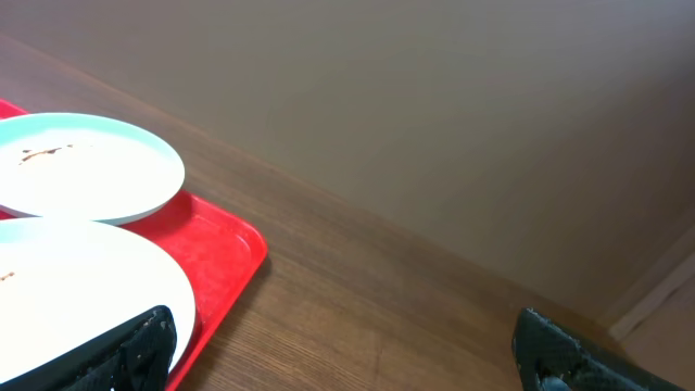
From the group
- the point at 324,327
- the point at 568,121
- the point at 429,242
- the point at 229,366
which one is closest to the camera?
the point at 229,366

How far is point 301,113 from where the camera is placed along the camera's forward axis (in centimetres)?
59.2

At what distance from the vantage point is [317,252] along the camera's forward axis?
456 millimetres

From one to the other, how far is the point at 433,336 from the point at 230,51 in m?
0.517

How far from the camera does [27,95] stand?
1.562 feet

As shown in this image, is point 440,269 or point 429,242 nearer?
point 440,269

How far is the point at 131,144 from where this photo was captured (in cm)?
42.7

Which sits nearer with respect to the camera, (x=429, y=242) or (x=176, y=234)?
(x=176, y=234)

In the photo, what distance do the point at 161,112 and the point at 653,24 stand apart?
76.1 centimetres

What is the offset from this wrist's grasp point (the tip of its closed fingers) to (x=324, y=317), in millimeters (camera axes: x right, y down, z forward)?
(-20, 92, 269)

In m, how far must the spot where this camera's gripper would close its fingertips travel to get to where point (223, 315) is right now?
0.233

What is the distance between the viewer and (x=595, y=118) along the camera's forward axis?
1.746ft

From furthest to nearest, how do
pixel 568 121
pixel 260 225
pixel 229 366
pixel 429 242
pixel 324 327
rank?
pixel 429 242
pixel 568 121
pixel 260 225
pixel 324 327
pixel 229 366

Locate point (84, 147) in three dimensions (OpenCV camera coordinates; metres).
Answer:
(-0.295, -0.054, 0.396)

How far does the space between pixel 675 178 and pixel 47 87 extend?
3.186ft

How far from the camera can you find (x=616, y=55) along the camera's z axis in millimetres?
497

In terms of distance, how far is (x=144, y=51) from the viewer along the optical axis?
0.588 meters

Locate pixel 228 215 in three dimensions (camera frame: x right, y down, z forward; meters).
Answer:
(-0.133, 0.024, 0.405)

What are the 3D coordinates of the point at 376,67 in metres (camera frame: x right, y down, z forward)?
(0.050, -0.197, 0.548)

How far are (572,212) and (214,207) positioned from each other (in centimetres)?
56.9

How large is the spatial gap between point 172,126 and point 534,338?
62.0 cm

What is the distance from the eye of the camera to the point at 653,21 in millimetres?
476

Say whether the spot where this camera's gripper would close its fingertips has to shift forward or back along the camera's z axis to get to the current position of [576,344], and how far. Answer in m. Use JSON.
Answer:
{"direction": "back", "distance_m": 0.024}

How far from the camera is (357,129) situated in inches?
23.20

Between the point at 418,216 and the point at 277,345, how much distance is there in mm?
390

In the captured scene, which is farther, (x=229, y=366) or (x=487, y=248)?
(x=487, y=248)

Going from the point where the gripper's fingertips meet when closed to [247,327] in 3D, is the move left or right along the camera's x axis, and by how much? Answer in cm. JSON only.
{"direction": "left", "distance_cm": 8.6}
